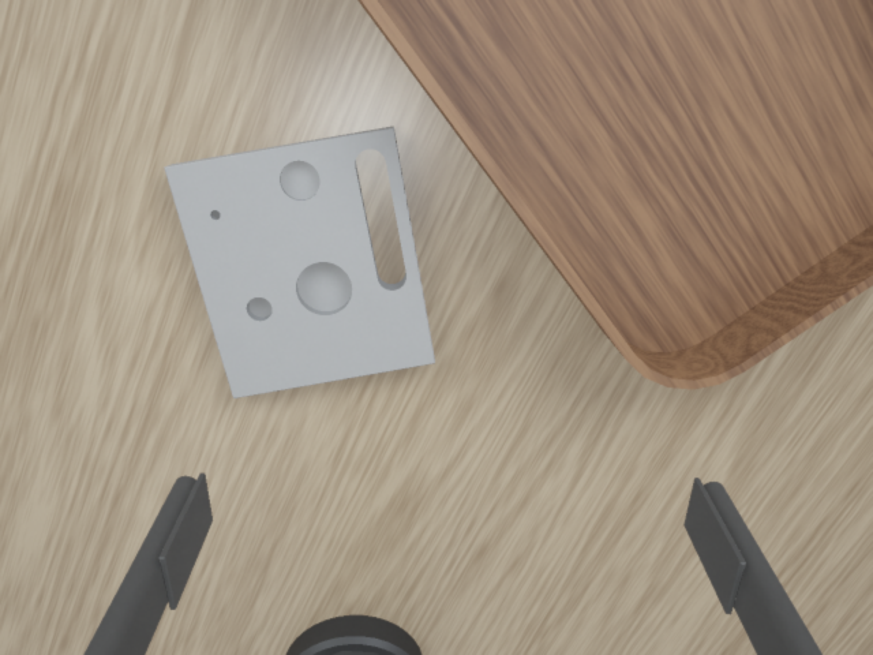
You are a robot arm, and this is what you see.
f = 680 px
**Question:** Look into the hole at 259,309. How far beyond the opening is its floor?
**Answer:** 0.6 cm

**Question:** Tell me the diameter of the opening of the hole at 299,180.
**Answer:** 1.8 cm

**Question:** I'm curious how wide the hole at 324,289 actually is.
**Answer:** 2.7 cm

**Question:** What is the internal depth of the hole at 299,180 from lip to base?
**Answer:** 0.3 cm

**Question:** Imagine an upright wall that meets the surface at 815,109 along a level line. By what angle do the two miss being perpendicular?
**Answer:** 0°

